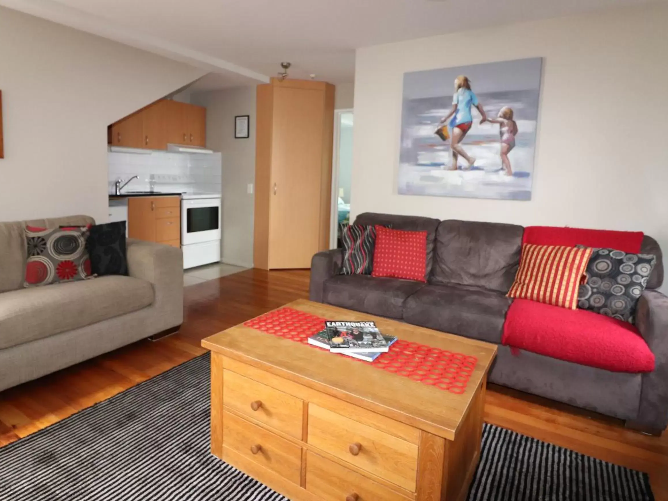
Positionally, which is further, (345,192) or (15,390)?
(345,192)

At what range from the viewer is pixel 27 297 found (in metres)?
2.46

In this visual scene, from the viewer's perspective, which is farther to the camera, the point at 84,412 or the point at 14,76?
the point at 14,76

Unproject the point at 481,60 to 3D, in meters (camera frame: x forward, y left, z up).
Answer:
(3.46, -1.12, 1.45)

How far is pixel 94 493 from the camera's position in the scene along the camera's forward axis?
1.69 meters

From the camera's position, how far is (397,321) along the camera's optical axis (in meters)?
2.81

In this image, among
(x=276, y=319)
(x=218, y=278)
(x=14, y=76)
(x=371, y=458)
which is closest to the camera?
(x=371, y=458)

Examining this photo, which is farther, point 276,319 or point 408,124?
point 408,124

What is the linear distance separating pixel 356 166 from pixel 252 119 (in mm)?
1958

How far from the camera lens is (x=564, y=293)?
2653 mm

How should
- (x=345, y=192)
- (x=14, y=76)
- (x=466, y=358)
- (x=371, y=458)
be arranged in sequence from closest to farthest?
(x=371, y=458)
(x=466, y=358)
(x=14, y=76)
(x=345, y=192)

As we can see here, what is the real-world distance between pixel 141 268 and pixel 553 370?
2654mm

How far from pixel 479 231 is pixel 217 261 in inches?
150

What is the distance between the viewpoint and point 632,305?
2517 millimetres

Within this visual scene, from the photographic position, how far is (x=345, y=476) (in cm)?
156

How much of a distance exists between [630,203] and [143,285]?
10.9ft

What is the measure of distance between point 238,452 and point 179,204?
12.8 ft

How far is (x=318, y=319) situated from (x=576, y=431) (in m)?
1.41

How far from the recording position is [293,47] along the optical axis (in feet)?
13.1

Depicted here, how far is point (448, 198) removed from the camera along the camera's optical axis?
12.1ft

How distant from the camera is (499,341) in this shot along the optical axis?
254 centimetres

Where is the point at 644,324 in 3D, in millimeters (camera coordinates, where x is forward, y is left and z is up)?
(2288, -1551, -368)

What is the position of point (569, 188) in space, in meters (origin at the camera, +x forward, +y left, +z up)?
(3.23, -1.67, 0.44)
